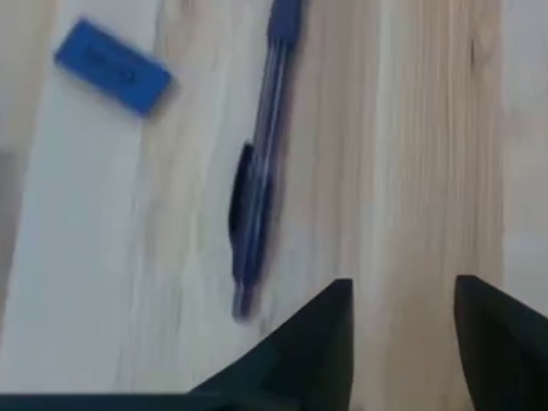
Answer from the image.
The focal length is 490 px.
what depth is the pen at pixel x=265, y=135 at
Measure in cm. around 18 cm
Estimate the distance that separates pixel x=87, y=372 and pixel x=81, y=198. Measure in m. around 0.06 m
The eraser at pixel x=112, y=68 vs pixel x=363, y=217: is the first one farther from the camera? yes
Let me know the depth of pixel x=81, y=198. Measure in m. around 0.19 m
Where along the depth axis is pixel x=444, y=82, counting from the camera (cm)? around 17 cm
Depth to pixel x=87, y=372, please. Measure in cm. around 18 cm
